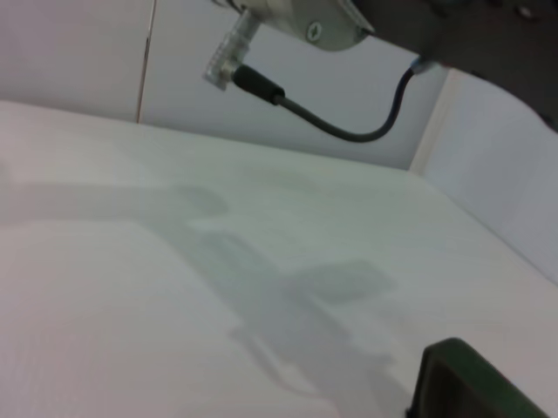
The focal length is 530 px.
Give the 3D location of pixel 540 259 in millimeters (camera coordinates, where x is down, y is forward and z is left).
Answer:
(54, 577, -276)

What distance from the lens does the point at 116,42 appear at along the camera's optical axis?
54.6cm

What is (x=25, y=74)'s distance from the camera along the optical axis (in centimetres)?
52.5

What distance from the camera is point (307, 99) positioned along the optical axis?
0.653m

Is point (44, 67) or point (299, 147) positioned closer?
point (44, 67)

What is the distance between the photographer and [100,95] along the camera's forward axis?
1.846ft

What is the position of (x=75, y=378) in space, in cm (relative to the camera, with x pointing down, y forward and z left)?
(8.5, 26.9, 10.6)

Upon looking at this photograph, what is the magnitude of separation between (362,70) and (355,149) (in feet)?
0.371

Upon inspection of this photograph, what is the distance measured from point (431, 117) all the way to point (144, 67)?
396 millimetres

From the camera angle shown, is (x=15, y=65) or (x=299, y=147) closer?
(x=15, y=65)

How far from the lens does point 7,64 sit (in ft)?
1.691

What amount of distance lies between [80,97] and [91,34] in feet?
0.214

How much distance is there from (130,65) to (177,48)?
0.054m

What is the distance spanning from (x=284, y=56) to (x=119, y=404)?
1.489 feet

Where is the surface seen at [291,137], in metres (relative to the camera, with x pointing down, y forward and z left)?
(-0.095, 0.682, -0.009)

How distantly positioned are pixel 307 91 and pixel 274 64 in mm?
56

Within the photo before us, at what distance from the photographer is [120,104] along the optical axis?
576 mm

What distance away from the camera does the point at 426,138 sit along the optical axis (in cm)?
75.5

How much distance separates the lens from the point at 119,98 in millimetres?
572

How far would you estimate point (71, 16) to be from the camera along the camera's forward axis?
0.518 m
